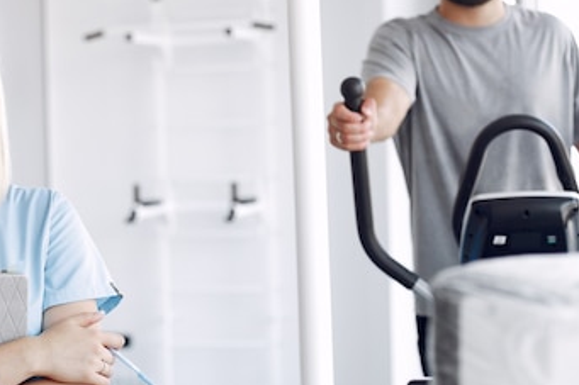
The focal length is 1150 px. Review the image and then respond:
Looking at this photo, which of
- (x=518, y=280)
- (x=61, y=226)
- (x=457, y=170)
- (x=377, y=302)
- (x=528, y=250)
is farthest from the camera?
(x=377, y=302)

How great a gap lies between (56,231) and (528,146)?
2.54 feet

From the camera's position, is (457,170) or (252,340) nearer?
(457,170)

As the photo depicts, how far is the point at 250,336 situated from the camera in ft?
18.1

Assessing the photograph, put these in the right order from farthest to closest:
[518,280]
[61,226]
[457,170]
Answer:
[457,170], [61,226], [518,280]

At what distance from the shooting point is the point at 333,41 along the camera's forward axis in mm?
5459

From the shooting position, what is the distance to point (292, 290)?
5.54 m

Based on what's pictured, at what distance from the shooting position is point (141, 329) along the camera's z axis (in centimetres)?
564

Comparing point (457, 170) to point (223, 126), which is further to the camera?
point (223, 126)

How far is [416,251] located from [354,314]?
11.4 feet

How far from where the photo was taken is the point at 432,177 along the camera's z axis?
1901 millimetres

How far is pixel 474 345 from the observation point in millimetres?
743

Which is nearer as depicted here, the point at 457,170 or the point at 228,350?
the point at 457,170

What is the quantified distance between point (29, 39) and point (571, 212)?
15.8 ft

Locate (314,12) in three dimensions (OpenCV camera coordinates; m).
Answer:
(0.02, -0.16, 1.01)

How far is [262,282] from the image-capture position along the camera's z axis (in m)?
5.49

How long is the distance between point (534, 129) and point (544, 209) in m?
0.16

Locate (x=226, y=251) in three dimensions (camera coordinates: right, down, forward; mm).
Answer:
(-303, 287, 5537)

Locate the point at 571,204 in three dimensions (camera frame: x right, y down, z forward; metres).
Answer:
(0.27, 0.01, 1.11)

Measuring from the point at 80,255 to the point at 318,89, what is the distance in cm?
63

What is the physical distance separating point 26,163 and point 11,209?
4035mm

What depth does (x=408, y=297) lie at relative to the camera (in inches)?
202

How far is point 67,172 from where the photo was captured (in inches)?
226
